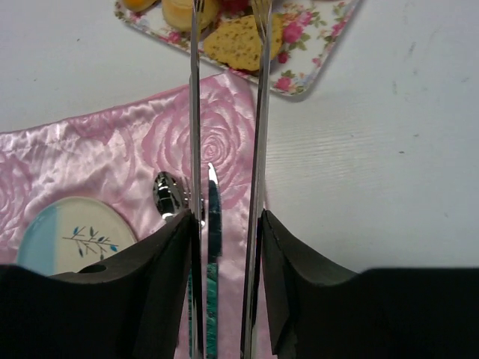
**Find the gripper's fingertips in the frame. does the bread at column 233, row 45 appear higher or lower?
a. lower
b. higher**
b.

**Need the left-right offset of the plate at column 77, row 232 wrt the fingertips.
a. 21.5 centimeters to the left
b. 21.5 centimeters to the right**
a.

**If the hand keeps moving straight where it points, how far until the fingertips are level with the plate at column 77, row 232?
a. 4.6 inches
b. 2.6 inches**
a.

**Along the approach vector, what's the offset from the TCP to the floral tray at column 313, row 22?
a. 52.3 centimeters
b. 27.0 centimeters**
b.

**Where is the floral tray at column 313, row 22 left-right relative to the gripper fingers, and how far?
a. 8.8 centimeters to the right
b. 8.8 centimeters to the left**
a.

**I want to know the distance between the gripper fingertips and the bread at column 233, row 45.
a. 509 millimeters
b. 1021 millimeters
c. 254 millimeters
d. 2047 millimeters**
c.

